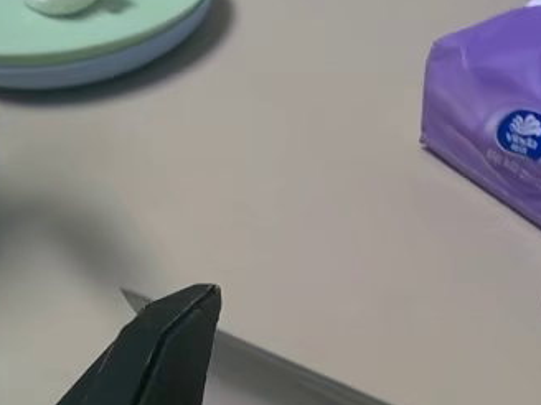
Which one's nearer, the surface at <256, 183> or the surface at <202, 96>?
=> The surface at <256, 183>
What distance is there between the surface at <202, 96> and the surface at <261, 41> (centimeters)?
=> 6.6 cm
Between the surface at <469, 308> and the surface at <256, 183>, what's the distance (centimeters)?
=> 12.1 cm
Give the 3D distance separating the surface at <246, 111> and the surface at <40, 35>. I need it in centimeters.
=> 15.1 cm
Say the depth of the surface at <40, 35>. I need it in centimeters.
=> 42.6 cm
